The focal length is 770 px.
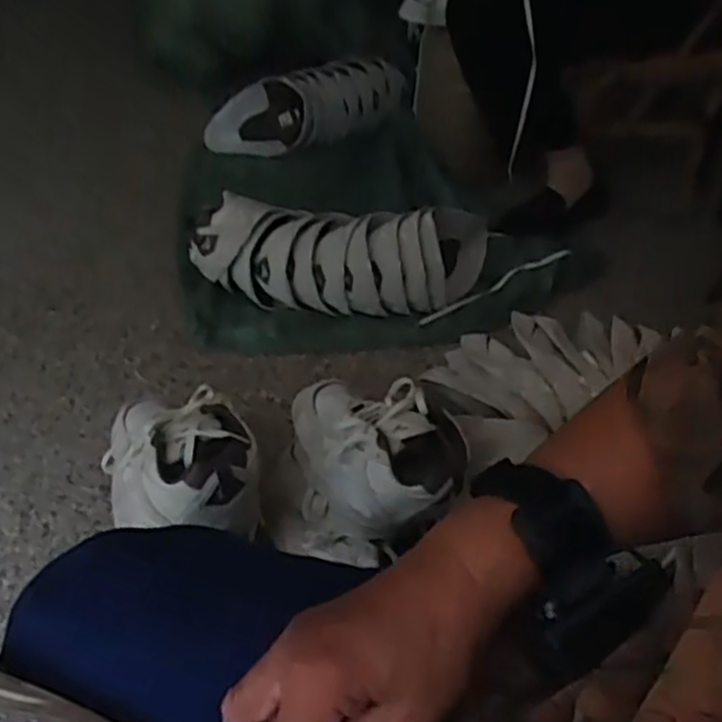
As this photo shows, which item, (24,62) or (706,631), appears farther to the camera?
(24,62)

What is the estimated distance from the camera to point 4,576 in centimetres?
91.0

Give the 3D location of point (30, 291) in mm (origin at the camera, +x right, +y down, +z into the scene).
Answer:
(-561, -118, 1301)

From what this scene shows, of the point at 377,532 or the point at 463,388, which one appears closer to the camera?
the point at 377,532

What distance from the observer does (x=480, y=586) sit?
0.31 meters

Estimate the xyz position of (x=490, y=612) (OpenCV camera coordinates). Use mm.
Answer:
(53, 103, 314)

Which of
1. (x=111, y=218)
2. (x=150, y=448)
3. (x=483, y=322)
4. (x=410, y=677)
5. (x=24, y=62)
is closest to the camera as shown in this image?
(x=410, y=677)

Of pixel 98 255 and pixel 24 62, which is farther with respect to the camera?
pixel 24 62

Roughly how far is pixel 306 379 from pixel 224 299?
0.684 ft

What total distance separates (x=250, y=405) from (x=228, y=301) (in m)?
0.22

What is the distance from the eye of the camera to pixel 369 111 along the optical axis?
5.518ft

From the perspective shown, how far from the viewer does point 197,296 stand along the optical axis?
4.097ft

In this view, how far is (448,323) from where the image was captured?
120.7 centimetres

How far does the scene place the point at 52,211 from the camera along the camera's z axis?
1449mm

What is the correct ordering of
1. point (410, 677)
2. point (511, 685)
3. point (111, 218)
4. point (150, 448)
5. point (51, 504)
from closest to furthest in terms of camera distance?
point (410, 677)
point (511, 685)
point (150, 448)
point (51, 504)
point (111, 218)

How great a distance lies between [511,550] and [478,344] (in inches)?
27.96

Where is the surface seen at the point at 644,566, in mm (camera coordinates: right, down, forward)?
(123, 89, 334)

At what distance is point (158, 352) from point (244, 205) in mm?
266

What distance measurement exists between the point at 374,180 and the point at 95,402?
76.7 cm

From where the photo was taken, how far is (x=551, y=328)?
0.99 m

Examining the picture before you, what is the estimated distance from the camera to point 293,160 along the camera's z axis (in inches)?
60.77

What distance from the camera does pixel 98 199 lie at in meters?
1.46

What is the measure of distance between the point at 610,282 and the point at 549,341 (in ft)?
1.41
